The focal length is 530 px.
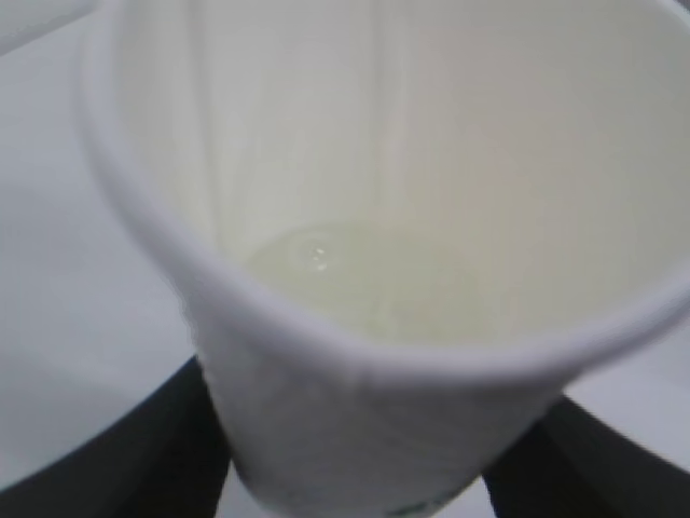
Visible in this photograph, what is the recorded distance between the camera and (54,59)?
1.388ft

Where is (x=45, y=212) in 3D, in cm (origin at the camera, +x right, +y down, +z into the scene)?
(-16.4, -1.6, 29.3)

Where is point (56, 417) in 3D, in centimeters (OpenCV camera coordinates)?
(-11.3, 6.9, 21.0)

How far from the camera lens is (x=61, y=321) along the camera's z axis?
0.791 ft

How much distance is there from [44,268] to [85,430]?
0.315 ft

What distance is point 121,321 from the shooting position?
24.3 cm

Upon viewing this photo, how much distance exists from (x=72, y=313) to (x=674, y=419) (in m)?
0.266

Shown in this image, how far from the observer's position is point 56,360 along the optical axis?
0.226 metres

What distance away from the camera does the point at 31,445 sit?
0.203 meters

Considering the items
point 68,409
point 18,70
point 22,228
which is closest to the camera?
point 68,409

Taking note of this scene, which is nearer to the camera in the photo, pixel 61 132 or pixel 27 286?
pixel 27 286

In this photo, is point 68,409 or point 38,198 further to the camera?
point 38,198

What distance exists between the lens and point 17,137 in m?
0.343

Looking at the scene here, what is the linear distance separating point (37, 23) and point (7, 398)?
0.327m

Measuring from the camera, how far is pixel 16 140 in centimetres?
34.0

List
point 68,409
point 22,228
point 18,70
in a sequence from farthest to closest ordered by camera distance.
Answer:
1. point 18,70
2. point 22,228
3. point 68,409

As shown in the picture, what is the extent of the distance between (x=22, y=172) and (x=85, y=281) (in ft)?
0.350

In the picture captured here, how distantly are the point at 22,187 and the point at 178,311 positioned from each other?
137 mm

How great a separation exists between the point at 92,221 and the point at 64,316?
0.066 m

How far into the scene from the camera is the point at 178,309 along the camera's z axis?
249mm

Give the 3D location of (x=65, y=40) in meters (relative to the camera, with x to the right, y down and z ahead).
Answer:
(-0.236, -0.169, 0.451)

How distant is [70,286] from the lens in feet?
0.840
